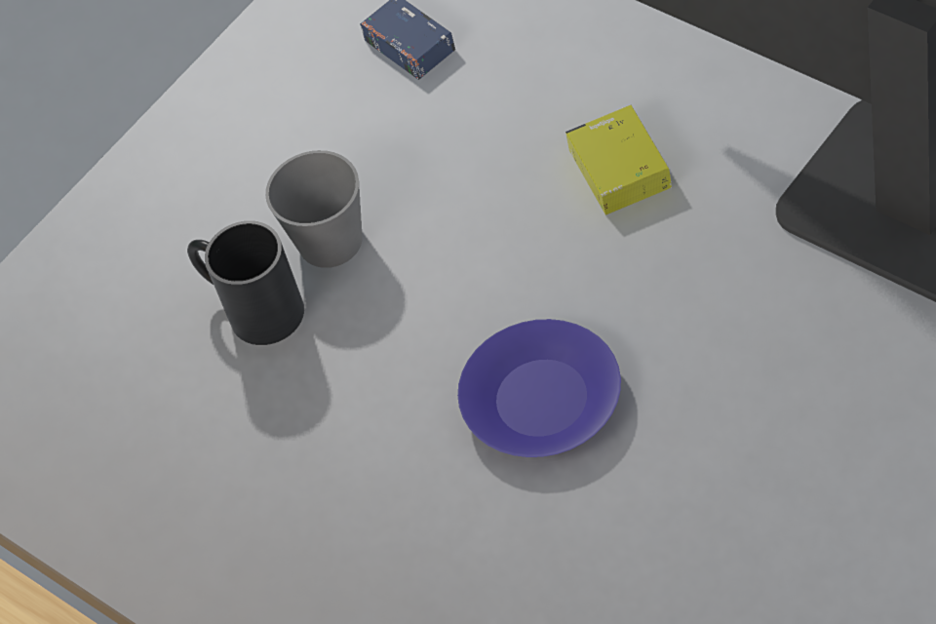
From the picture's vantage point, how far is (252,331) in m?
2.215

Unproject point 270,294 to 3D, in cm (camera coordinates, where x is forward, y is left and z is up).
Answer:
(217.8, 17.4, 1.5)

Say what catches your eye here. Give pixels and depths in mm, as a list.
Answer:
- box [618, 159]: 2251 mm
- plate [539, 388]: 2152 mm

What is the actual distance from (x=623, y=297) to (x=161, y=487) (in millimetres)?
441

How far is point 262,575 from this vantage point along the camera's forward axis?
2093 mm

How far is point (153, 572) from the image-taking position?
6.928 ft

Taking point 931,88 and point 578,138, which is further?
point 578,138

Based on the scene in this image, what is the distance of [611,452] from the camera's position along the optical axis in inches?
82.96

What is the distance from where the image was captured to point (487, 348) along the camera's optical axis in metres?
2.167

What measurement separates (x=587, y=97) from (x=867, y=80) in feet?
1.071

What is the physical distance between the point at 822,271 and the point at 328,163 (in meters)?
0.457

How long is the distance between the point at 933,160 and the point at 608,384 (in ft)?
1.101

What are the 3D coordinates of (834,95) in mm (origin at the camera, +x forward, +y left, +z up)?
(2292, -340, 201)

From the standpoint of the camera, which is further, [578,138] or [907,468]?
[578,138]

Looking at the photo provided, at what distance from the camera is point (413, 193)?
7.561ft

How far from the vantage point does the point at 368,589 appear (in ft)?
6.787

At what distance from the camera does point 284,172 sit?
224.6cm
